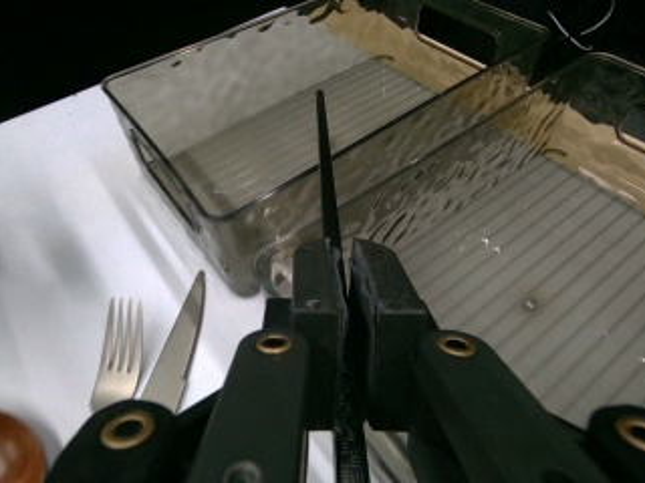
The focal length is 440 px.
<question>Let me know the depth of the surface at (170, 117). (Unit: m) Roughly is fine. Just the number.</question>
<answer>0.32</answer>
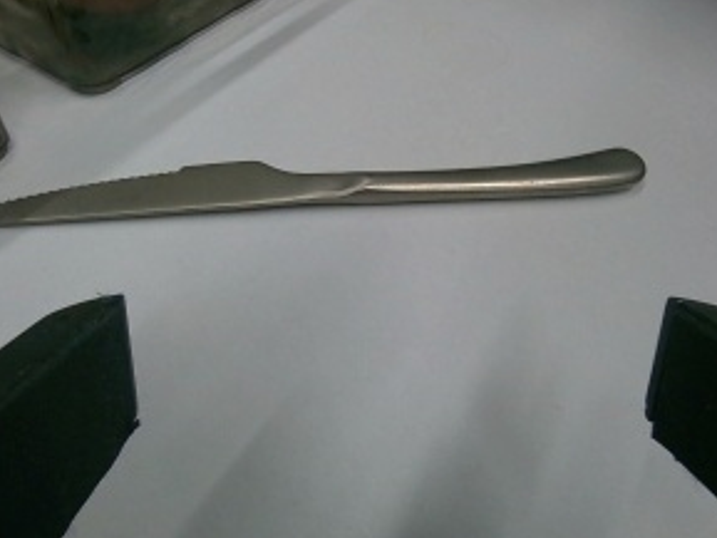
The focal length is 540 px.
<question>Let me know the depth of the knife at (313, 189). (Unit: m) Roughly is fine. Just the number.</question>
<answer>0.18</answer>
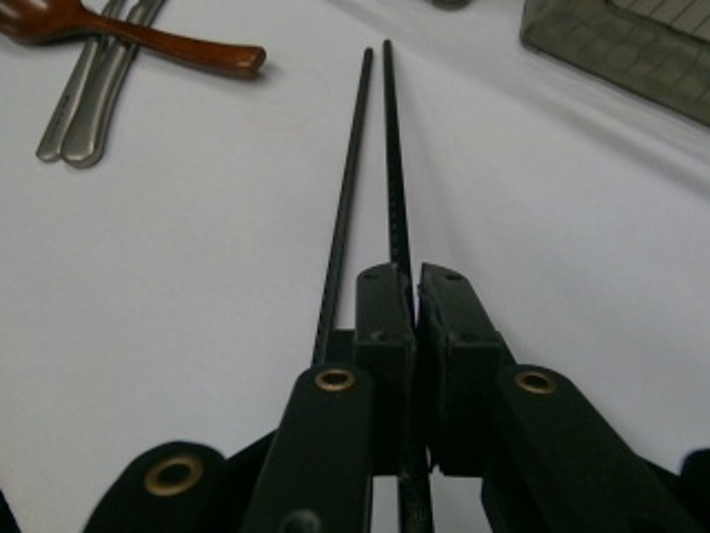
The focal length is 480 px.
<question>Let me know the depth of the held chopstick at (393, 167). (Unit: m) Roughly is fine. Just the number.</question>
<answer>0.18</answer>
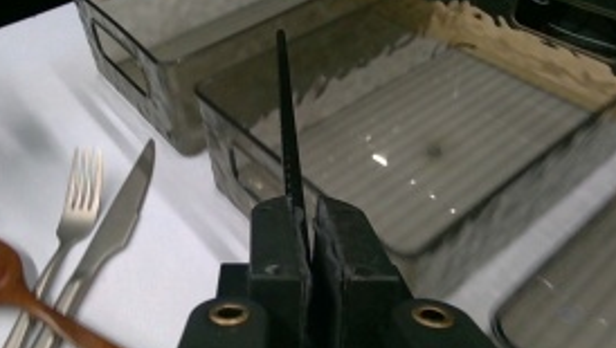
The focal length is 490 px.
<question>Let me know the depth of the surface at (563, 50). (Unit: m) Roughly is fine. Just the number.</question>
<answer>0.37</answer>
